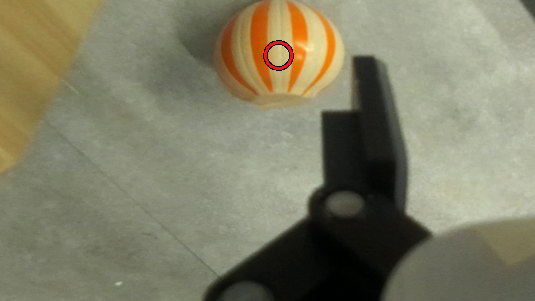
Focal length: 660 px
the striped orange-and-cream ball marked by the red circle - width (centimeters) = 4.9
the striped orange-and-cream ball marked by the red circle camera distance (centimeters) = 25.6
